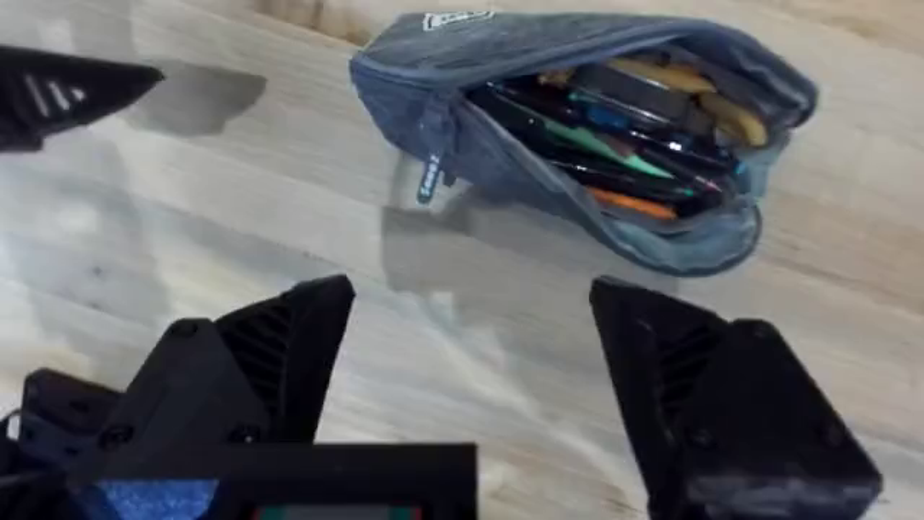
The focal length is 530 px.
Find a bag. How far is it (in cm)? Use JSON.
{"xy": [438, 55], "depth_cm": 25.0}
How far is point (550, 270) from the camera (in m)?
0.345
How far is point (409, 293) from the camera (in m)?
0.358
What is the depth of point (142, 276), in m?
0.372
